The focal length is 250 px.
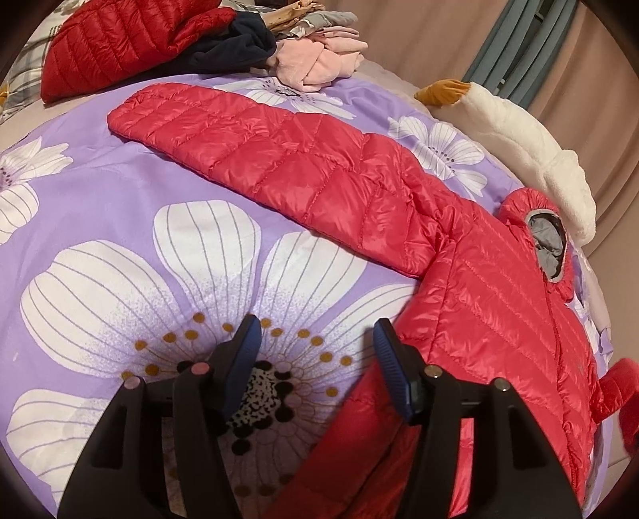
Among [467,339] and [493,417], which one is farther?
[467,339]

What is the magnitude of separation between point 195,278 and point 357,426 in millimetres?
96

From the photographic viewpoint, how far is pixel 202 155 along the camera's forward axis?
0.502 feet

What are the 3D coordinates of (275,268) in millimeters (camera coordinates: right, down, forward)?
(-23, 3, 129)

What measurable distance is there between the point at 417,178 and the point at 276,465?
0.218 meters

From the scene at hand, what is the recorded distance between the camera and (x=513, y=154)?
1.280 feet

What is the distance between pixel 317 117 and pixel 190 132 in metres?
0.119

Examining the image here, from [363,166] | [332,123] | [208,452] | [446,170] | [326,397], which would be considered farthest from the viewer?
[446,170]

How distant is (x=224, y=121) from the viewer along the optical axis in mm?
178

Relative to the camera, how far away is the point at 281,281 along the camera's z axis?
12.6 centimetres

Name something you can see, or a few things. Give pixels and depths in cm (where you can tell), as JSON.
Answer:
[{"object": "white plush toy", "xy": [527, 152]}, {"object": "purple flowered bedspread", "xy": [100, 208]}, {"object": "pink garment", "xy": [320, 68], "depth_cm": 39.2}]

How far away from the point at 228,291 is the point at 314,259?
0.054 meters

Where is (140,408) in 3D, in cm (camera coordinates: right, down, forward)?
(-5.3, 4.4, 4.9)

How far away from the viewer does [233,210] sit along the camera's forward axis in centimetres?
14.4

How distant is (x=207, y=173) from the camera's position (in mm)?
153

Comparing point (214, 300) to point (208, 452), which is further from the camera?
point (214, 300)

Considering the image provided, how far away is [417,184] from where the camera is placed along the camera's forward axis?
18.9 cm

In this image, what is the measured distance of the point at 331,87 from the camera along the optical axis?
439 millimetres
